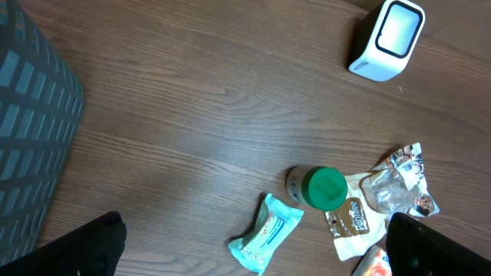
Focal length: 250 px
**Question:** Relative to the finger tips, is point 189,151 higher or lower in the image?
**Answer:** In the image, point 189,151 appears higher than the finger tips.

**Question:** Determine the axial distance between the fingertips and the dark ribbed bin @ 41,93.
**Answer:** Around 0.167 metres to go.

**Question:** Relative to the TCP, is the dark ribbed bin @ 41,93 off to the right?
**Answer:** No.

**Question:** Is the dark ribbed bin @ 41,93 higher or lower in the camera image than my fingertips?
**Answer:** The dark ribbed bin @ 41,93 is higher in the camera image.

